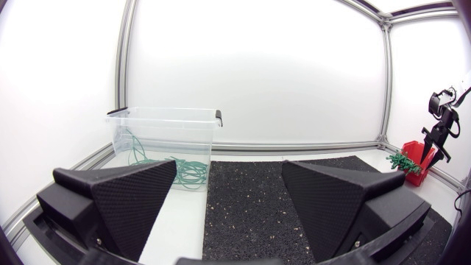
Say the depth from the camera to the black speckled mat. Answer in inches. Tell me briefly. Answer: The black speckled mat sits about 11.2 inches away.
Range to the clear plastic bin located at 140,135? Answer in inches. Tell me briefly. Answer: It's about 12.7 inches away.
